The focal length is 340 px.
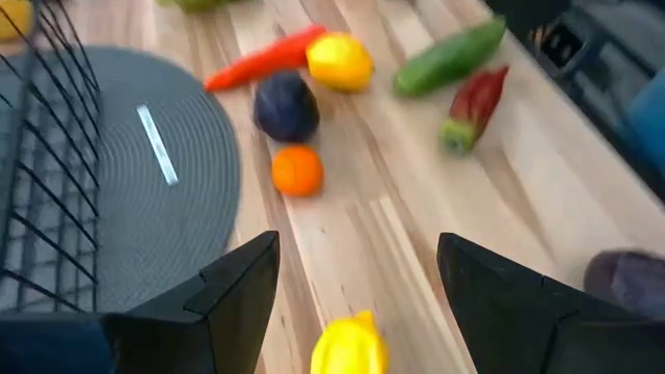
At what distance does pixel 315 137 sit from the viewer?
0.32m

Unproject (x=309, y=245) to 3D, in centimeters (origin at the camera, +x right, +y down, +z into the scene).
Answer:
(-2.0, 4.4, 26.8)

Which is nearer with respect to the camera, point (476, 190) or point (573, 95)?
point (476, 190)

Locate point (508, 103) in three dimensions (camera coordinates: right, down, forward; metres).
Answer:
(0.182, -0.090, 0.349)

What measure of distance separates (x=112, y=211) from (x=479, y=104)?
32.9 cm

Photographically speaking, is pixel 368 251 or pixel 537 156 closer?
pixel 368 251

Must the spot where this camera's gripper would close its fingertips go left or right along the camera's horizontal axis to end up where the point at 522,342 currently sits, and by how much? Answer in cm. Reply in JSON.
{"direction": "right", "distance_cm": 2.8}

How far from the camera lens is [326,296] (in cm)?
25.0

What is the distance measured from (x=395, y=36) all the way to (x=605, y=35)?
0.21 meters

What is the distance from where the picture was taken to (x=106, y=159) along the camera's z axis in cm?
29.8

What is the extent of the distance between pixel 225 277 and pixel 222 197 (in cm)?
22.5

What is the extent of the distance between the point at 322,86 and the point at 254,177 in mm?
125

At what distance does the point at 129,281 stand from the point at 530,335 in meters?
0.27

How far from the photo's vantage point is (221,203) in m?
0.28

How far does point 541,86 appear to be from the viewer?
36.3 cm

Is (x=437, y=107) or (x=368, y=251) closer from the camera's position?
(x=368, y=251)

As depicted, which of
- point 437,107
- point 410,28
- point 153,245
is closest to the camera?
point 153,245

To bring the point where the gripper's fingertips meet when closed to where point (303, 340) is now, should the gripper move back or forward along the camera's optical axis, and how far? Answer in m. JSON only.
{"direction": "forward", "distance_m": 0.126}

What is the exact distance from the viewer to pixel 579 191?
0.989 ft

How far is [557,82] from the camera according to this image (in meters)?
0.36

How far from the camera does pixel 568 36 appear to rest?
14.30 inches

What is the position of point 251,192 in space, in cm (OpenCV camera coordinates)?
(-7.1, 0.2, 28.9)

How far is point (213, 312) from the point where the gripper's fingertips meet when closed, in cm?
5.9

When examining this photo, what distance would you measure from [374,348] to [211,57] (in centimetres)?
33.3

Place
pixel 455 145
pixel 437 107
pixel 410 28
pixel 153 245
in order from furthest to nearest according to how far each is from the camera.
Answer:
pixel 410 28
pixel 437 107
pixel 455 145
pixel 153 245

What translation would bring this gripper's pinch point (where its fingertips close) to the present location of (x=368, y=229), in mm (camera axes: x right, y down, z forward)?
(17, 13, 167)

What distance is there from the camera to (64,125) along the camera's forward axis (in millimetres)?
312
